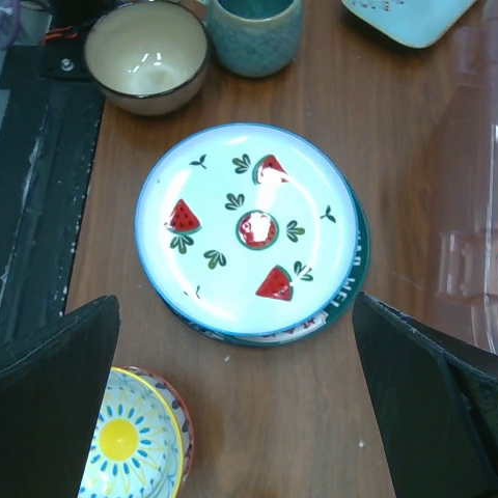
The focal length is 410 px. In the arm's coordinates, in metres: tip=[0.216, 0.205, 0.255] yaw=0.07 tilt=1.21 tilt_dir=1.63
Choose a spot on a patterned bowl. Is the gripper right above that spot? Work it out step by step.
Patterned bowl: pixel (137, 451)
Spot straight below the gripper: (235, 360)
Gap right in the image ≈ -0.076 m
Gap up in the image ≈ -0.073 m
Image right, in the arm's axes = (cos(yaw), sin(yaw)) = (cos(0.07), sin(0.07)) = (0.998, 0.070)
Image up, in the arm's axes = (-sin(yaw), cos(yaw)) = (-0.070, 0.998)
Move = gap right * image right + gap up * image up = -0.076 * (0.998, 0.070) + (-0.073) * (-0.070, 0.998) = (-0.071, -0.078) m
Goal = tip + move = (0.216, 0.205) + (-0.071, -0.078) = (0.145, 0.127) m
Length of the move = sqrt((-0.071)^2 + (-0.078)^2) = 0.105 m
Lined up (within 0.02 m)? 0.105 >= 0.02, so no
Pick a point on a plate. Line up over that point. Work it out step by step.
Plate: pixel (247, 217)
Spot straight below the gripper: (235, 360)
Gap right in the image ≈ 0.011 m
Gap up in the image ≈ 0.129 m
Image right, in the arm's axes = (cos(yaw), sin(yaw)) = (cos(0.07), sin(0.07)) = (0.998, 0.070)
Image up, in the arm's axes = (-sin(yaw), cos(yaw)) = (-0.070, 0.998)
Move = gap right * image right + gap up * image up = 0.011 * (0.998, 0.070) + 0.129 * (-0.070, 0.998) = (0.002, 0.130) m
Goal = tip + move = (0.216, 0.205) + (0.002, 0.130) = (0.218, 0.335) m
Length of the move = sqrt(0.002^2 + 0.130^2) = 0.130 m
Lined up already (within 0.02 m)? 0.130 >= 0.02, so no
